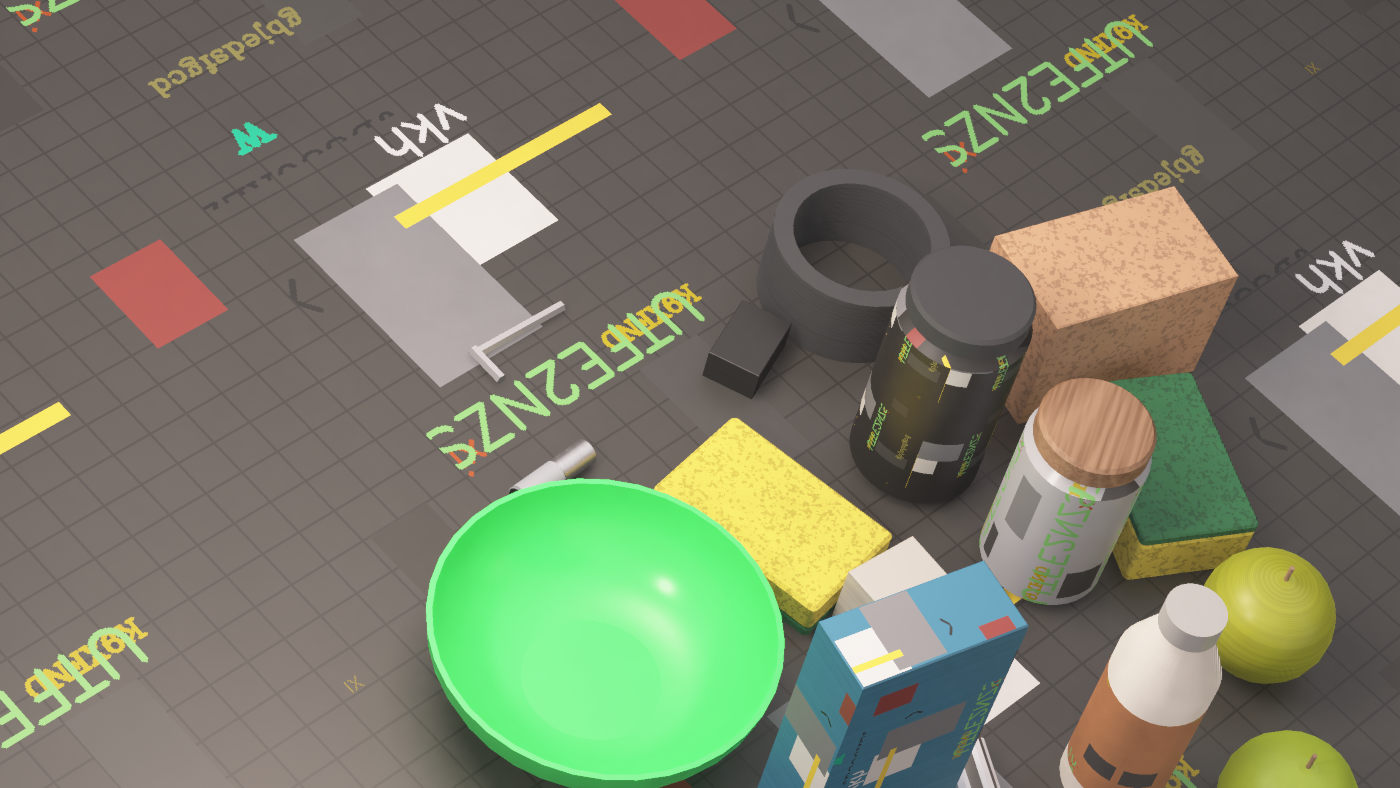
camera-to-jar near 943,374 distance: 168 cm.
the jar near 943,374–point 1267,10 distance: 49 cm.
point 1162,35 depth from viewpoint: 202 cm.
depth order the box near 1116,294 vs point 1267,10 - farther: Point 1267,10.
point 777,532 camera range: 171 cm.
point 105,311–the box near 1116,294 distance: 53 cm.
